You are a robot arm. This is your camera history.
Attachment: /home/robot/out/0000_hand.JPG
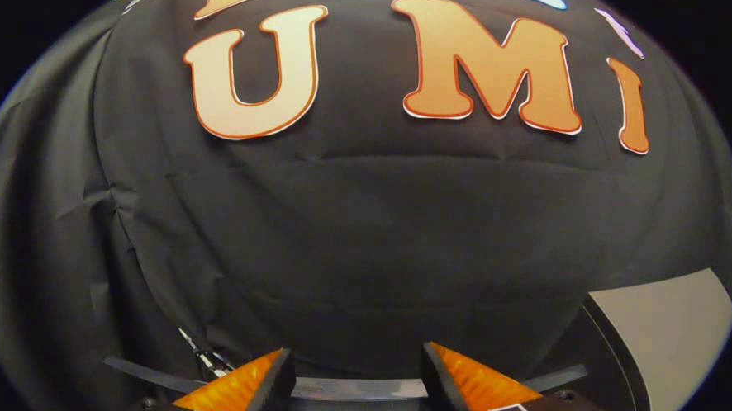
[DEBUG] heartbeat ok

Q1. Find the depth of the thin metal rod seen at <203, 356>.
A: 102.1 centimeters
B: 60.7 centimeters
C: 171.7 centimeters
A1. B

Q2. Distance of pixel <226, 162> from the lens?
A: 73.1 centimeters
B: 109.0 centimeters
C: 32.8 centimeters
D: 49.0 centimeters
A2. D

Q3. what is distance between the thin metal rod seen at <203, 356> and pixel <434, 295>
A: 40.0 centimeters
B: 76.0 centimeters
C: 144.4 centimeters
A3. B

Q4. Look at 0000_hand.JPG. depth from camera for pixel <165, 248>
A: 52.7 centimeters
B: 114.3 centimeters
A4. A

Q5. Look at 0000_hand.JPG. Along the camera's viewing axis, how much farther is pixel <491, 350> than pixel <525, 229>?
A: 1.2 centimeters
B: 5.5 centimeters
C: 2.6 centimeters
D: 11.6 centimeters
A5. D

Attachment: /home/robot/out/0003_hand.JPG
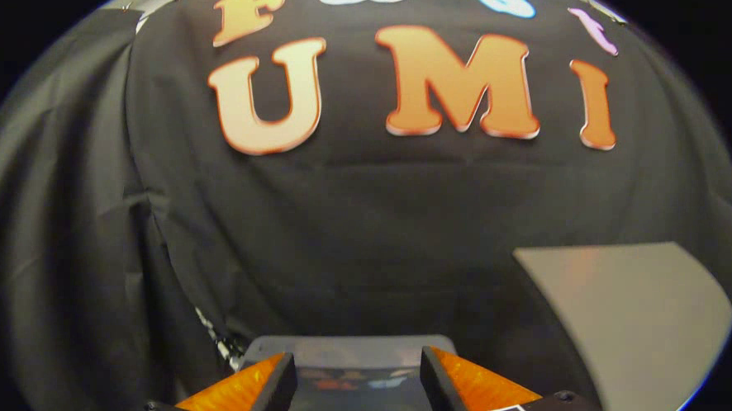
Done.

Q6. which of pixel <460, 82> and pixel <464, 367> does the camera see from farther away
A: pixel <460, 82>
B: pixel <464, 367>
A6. A

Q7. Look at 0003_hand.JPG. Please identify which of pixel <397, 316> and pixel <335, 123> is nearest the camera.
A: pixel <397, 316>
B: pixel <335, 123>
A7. B

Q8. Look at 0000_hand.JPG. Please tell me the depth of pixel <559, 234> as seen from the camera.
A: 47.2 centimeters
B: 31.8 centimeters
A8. A

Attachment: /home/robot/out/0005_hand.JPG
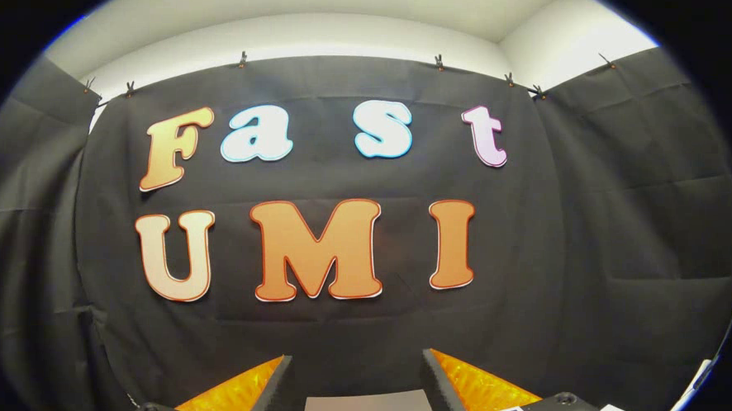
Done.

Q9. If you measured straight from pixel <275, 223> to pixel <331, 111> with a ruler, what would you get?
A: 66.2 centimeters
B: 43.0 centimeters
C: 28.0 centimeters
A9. B

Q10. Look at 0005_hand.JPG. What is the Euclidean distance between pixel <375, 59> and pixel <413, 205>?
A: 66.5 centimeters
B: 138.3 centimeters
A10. A

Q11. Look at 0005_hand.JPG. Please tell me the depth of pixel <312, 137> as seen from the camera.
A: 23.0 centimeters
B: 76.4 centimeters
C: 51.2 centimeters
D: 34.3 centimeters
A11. B

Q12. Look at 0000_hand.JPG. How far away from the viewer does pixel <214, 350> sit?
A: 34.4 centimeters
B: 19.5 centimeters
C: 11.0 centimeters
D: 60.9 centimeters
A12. D

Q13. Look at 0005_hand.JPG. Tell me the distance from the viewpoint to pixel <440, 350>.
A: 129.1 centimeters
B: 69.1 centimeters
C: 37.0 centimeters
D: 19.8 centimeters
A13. B

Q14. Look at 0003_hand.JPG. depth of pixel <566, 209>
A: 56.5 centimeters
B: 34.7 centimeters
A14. A

